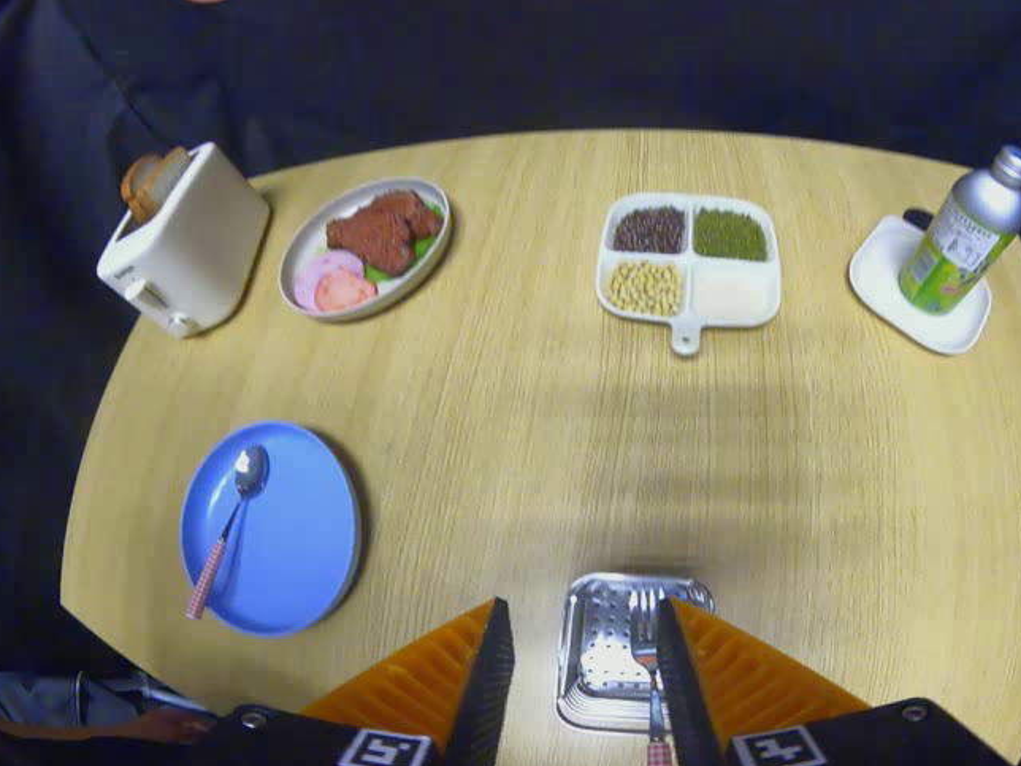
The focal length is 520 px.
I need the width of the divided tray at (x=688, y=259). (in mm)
I'd estimate 154 mm.
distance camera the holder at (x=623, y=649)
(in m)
The camera is 0.29 m from the holder at (x=623, y=649).
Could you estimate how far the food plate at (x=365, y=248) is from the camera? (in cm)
Roughly 47 cm from the viewpoint.
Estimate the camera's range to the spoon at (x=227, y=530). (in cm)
Around 37 cm.
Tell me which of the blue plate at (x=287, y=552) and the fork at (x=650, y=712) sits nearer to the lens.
Pretty sure it's the fork.
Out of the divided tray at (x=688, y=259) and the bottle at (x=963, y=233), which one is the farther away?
I'd go with the divided tray.
